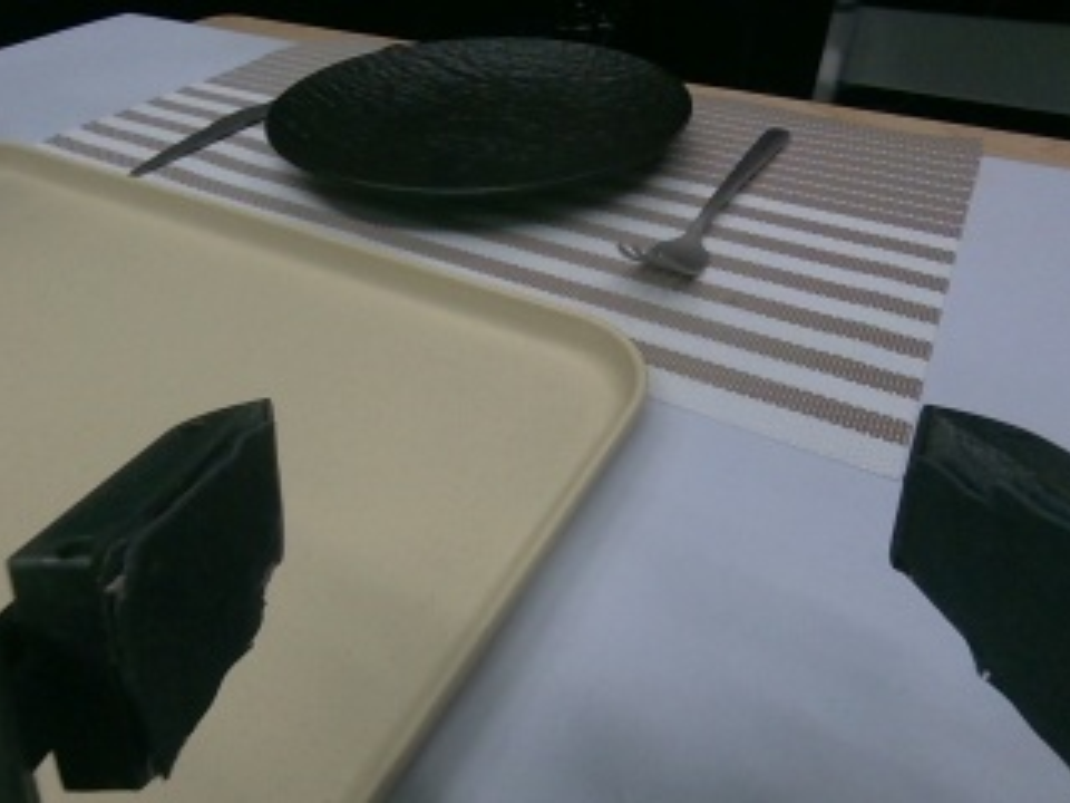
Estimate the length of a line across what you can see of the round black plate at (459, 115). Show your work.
True size ≈ 20.3 cm
Edges: (269, 115), (687, 115)
Apparent size = 687 - 269 = 418 px
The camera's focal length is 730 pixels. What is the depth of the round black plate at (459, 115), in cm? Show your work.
Depth = focal length × true size / apparent size = 730 × 20.3 / 418 = 35.5 cm
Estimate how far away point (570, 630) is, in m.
0.167
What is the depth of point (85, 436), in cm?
21.7
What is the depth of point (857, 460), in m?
0.204
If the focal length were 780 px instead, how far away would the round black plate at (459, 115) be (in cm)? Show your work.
Depth = focal length × true size / apparent size = 780 × 20.3 / 418 = 37.9 cm
